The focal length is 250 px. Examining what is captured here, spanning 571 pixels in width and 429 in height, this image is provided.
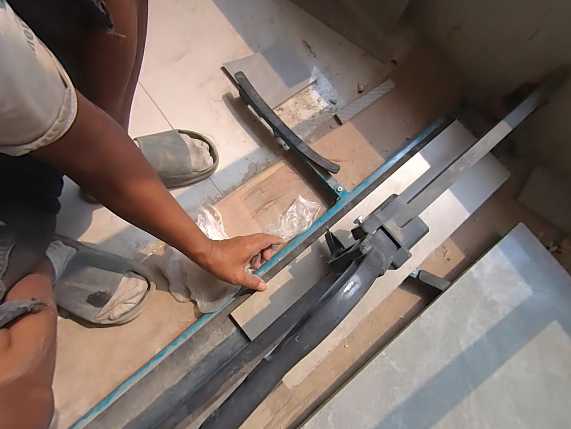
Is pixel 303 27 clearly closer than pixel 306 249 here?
No

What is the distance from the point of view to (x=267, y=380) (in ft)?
0.74

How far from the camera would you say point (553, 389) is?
1.427ft

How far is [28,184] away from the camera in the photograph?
323 millimetres

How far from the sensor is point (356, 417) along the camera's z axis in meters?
0.42

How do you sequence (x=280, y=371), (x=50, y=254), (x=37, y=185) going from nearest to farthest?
(x=280, y=371)
(x=37, y=185)
(x=50, y=254)

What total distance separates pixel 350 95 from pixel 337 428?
25.96 inches

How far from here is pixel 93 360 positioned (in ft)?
1.45

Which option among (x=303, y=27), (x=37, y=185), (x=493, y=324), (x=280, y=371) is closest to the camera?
(x=280, y=371)

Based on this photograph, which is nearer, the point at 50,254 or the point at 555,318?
the point at 50,254

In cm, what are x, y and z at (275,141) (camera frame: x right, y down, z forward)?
(-2.3, -16.4, 55.5)

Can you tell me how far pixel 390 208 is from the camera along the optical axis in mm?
379

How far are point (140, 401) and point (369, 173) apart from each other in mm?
588

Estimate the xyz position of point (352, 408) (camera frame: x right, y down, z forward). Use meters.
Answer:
(0.113, 0.328, 0.419)

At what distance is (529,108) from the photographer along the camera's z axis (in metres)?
0.42

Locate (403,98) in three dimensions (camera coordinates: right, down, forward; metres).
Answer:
(0.275, -0.271, 0.578)

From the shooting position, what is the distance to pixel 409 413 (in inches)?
16.64

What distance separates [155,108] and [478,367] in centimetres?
83.0

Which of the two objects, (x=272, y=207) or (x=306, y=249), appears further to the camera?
(x=272, y=207)

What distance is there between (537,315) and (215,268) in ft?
1.93

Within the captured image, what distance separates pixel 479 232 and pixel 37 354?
0.69 m

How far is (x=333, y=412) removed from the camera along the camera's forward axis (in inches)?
16.44

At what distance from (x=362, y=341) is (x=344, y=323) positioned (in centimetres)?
7.2
